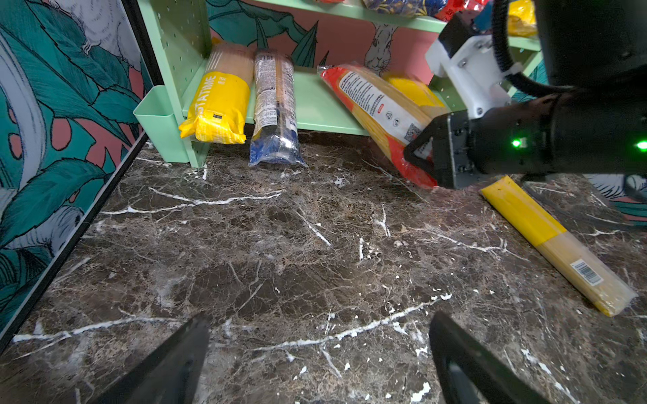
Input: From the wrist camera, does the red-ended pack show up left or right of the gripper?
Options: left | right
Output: right
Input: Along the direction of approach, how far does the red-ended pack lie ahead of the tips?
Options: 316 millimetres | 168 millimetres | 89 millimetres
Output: 316 millimetres
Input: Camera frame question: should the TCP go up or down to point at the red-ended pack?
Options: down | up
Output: up
